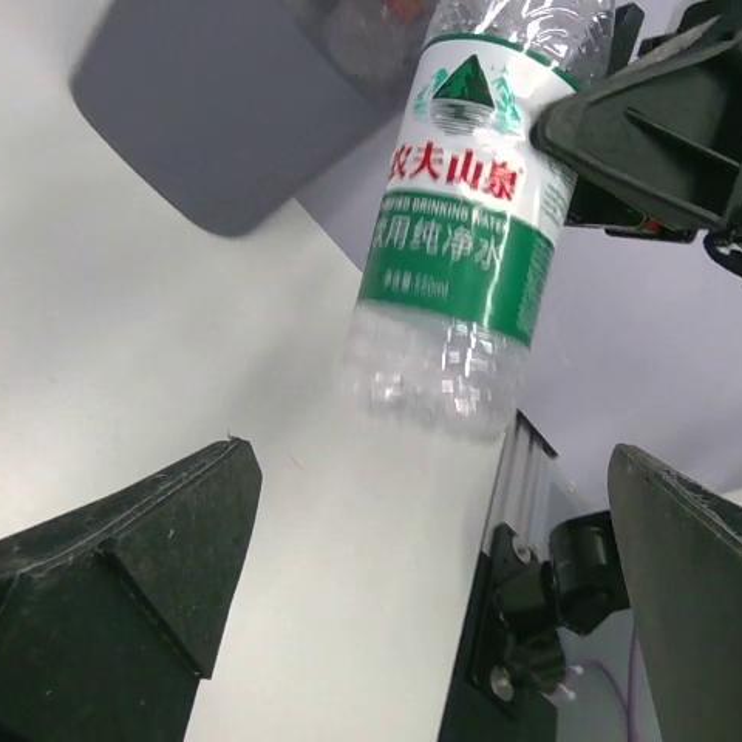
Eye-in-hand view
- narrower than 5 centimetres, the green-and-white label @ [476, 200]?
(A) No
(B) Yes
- (A) No
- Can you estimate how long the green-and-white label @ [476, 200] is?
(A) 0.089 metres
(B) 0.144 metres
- (A) 0.089 metres
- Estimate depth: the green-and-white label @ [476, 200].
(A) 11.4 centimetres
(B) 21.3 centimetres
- (B) 21.3 centimetres
